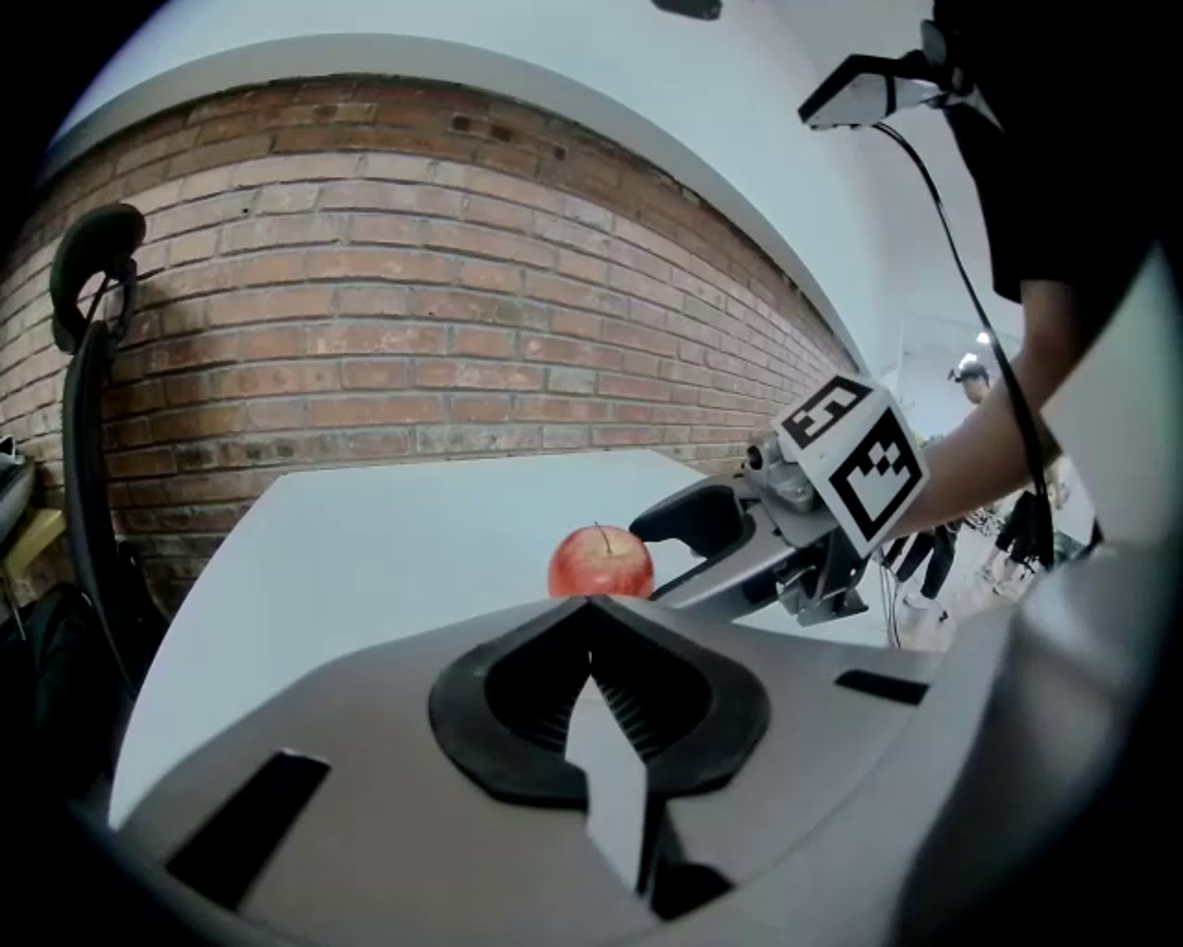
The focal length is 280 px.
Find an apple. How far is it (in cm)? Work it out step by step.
Position in the image: (601, 561)
Endpoints: (551, 559), (651, 562)
Size in pixels = √((651 − 551)² + (562 − 559)²) = 100 px
Actual size ≈ 7.1 cm
Depth = focal length × actual size / size in pixels = 280 × 7.1 / 100 = 19.9 cm
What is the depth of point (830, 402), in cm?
13.1
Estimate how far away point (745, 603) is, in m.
0.130
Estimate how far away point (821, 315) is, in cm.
107.4
